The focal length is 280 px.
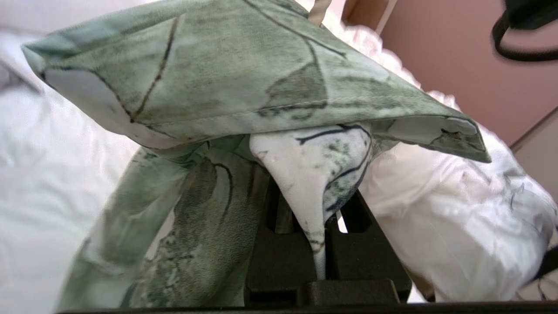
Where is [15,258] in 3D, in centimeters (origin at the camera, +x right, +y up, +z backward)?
(-27.7, -10.3, -29.8)

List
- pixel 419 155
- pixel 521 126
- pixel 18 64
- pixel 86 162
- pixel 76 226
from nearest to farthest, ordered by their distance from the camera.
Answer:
pixel 76 226 < pixel 86 162 < pixel 18 64 < pixel 419 155 < pixel 521 126

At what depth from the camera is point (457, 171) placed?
0.928m

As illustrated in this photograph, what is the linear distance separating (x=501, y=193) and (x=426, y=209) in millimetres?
298

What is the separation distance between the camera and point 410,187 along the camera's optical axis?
89.3 centimetres

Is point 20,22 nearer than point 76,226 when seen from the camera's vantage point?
No

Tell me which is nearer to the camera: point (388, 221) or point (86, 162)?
point (86, 162)

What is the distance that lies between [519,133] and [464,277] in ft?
5.528

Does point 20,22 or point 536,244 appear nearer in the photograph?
point 20,22

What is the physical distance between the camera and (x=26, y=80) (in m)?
0.502

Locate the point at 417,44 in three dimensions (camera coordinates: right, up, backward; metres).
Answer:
(1.080, 0.898, -2.169)

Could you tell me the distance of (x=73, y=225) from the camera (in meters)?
0.355

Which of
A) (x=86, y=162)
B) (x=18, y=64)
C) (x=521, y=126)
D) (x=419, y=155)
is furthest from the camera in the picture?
(x=521, y=126)

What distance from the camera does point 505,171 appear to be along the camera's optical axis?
3.629 ft

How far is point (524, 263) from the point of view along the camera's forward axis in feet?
2.693

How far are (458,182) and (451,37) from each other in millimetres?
1606

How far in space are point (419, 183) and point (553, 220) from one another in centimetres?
67.8

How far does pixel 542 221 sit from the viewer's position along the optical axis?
3.345 ft

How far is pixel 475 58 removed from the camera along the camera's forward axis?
1.976 meters

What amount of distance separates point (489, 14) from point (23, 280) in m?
2.512

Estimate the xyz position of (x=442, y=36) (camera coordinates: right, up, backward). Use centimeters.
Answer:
(120.3, 90.9, -205.3)

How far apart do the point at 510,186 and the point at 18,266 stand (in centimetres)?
140.3

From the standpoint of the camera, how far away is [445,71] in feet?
6.944
